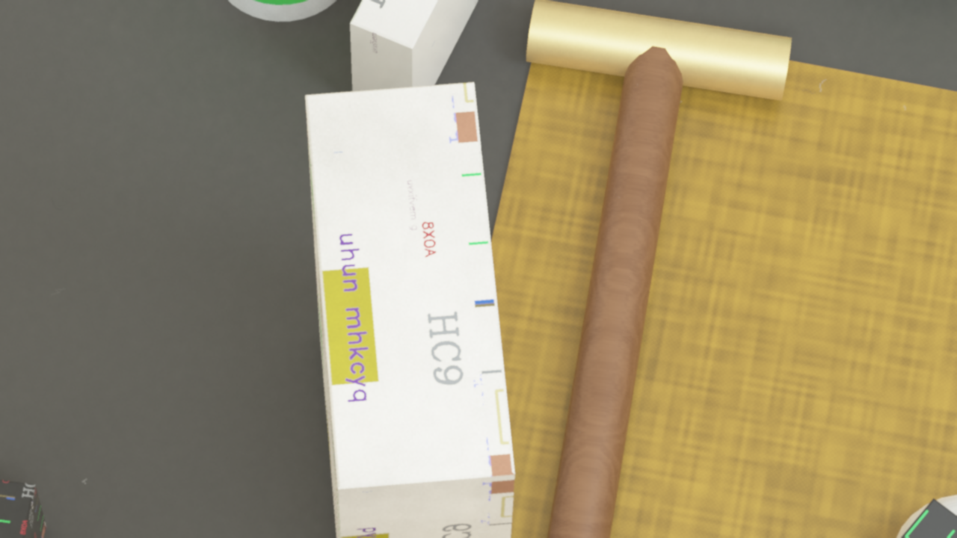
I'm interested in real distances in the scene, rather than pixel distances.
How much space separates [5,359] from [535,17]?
0.27m

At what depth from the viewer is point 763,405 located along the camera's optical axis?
152.6 cm

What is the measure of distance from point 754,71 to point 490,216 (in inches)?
5.01

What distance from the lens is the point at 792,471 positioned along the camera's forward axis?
1515 mm

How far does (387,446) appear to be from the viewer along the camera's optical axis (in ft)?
4.20

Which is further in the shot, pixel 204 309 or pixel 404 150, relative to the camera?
pixel 204 309

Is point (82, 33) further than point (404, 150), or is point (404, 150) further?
point (82, 33)

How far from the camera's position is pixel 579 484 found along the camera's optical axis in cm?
148.4

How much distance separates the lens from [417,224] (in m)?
1.32

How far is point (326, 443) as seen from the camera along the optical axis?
4.984 feet

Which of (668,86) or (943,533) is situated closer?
(943,533)

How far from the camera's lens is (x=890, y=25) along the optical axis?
63.09 inches

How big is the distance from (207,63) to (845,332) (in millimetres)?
296

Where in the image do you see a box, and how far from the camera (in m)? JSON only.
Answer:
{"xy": [409, 315], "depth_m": 1.301}

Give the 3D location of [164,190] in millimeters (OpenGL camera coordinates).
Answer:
(-132, 33, -1565)

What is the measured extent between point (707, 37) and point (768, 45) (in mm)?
26

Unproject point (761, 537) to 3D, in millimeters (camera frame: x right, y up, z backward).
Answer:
(115, -109, -1503)

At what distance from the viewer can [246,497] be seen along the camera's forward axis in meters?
1.51
